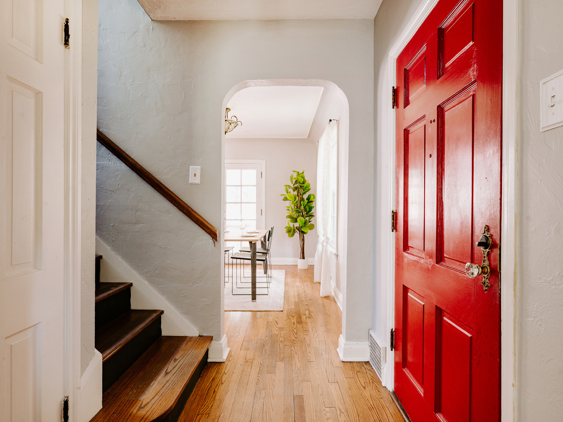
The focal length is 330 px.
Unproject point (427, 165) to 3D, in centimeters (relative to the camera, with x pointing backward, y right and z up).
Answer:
(-154, 67, 21)

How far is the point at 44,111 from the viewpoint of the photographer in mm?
1222

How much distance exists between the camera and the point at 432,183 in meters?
1.48

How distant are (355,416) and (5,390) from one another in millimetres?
1542

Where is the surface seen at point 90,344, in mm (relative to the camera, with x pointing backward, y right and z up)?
(-1505, -856, -598)

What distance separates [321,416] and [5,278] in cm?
157

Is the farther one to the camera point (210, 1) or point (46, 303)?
point (210, 1)

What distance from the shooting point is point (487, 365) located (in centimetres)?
108

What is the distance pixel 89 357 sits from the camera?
4.91 feet

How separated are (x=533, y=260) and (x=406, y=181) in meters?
0.97

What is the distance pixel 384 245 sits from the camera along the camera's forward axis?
2126mm

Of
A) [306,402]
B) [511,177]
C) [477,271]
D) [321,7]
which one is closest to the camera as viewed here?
[511,177]

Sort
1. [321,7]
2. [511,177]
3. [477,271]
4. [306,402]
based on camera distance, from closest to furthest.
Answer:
1. [511,177]
2. [477,271]
3. [306,402]
4. [321,7]

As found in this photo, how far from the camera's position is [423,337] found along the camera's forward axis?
1.58 m

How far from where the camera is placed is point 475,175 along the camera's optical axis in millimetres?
1147

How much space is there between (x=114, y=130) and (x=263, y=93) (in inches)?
85.3

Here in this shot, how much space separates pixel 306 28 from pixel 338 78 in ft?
1.40

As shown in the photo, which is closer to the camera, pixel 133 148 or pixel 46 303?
pixel 46 303

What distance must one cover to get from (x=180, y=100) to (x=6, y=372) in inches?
73.8

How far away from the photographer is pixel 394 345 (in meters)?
1.98

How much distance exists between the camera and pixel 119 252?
245cm

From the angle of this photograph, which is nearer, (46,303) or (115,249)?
(46,303)

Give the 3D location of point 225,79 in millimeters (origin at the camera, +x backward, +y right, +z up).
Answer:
(-2401, -404, 941)
